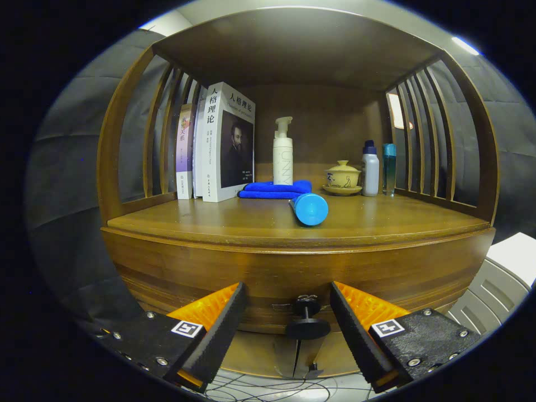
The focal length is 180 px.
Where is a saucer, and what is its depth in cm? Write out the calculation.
Location: (342, 191)
Edge pixels: (325, 190), (360, 190)
Apparent size = 360 - 325 = 35 px
Actual size ≈ 7.5 cm
Depth = focal length · actual size / apparent size = 180 · 7.5 / 35 = 38.6 cm
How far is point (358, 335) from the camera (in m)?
0.067
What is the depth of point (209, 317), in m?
0.086
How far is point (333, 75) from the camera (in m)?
0.347
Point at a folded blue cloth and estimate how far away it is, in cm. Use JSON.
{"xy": [274, 190], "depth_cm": 34.1}
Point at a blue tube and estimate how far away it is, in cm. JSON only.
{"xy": [310, 208], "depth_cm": 16.6}
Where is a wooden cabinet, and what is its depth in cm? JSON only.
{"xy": [176, 268], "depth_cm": 14.3}
